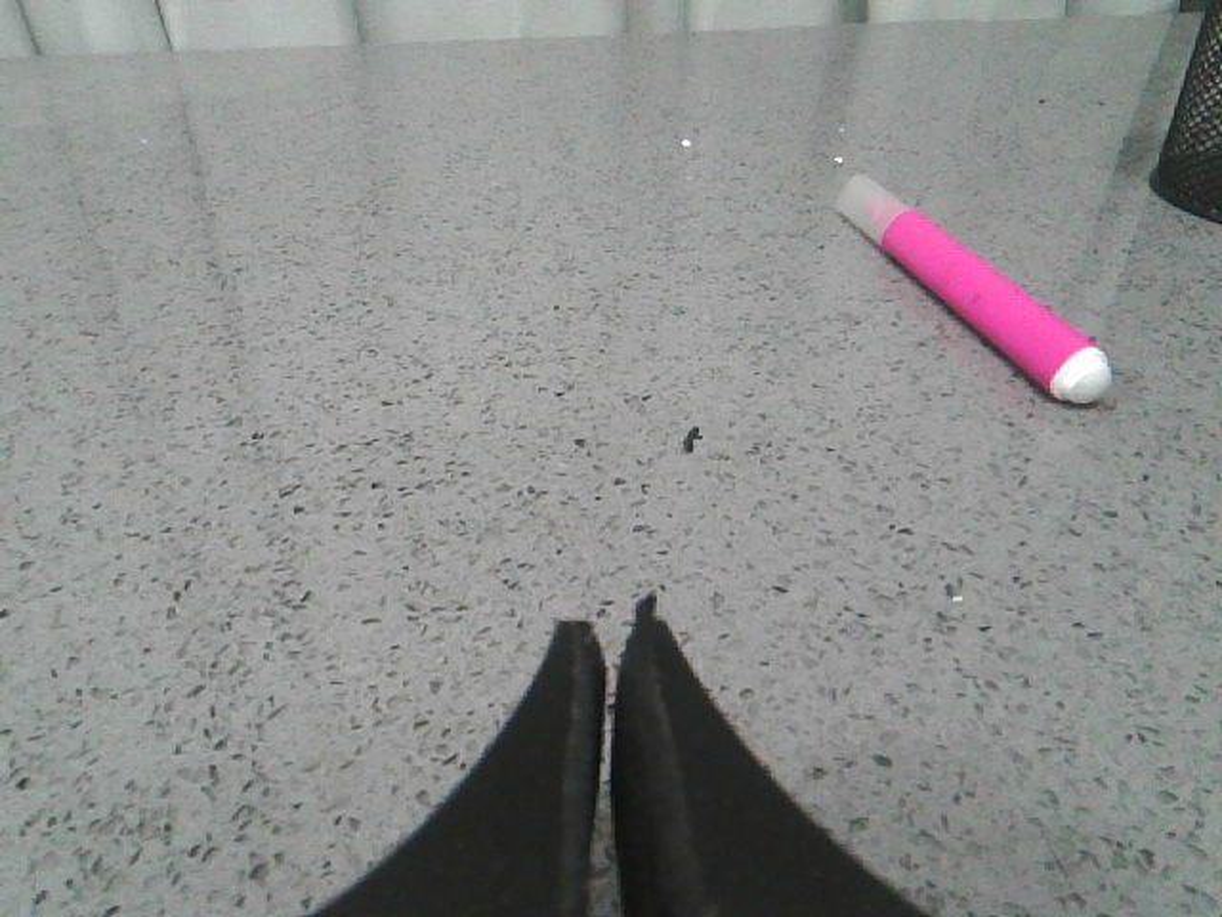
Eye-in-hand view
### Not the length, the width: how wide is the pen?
1.6 cm

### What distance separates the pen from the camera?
27.1 cm

